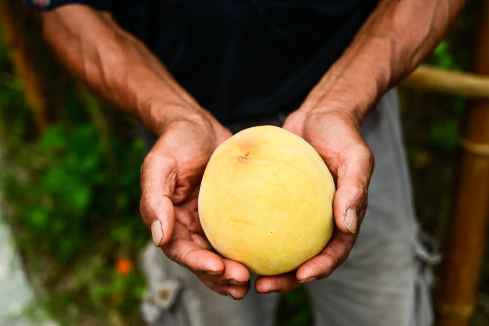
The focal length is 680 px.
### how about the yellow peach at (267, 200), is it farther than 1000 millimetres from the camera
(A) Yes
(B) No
B

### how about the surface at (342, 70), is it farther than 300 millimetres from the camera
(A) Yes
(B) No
A

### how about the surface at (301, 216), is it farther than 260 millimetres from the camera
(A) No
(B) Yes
B

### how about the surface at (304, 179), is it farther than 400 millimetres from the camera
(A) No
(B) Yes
B

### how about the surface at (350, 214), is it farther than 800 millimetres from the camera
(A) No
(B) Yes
A

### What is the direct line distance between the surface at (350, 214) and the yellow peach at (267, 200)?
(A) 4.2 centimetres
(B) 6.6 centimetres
B

